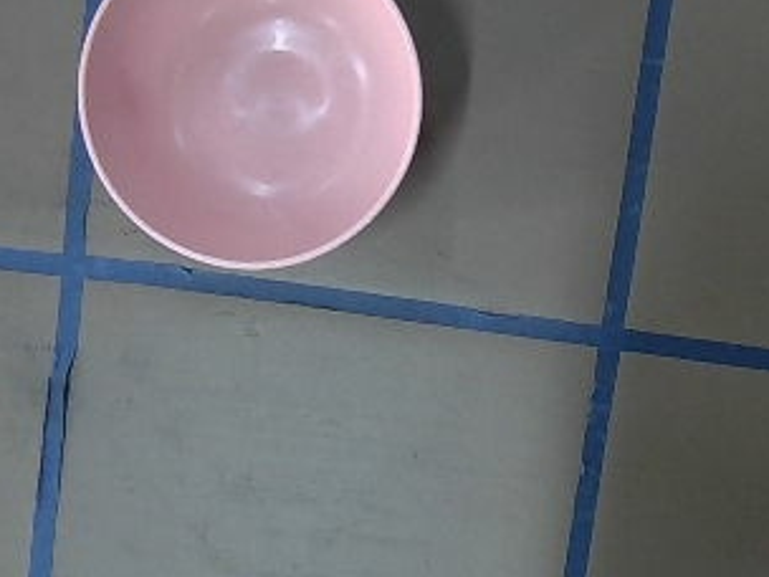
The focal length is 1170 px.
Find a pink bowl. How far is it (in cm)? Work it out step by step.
Pixel: (249, 79)
Opposite edges: (79, 93), (421, 93)
Span in pixels = 421 - 79 = 342 px
Actual span ≈ 13.5 cm
Depth = focal length * actual span / span in pixels = 1170 * 13.5 / 342 = 46.2 cm
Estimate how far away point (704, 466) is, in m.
0.523
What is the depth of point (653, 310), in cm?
51.7
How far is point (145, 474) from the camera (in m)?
0.529
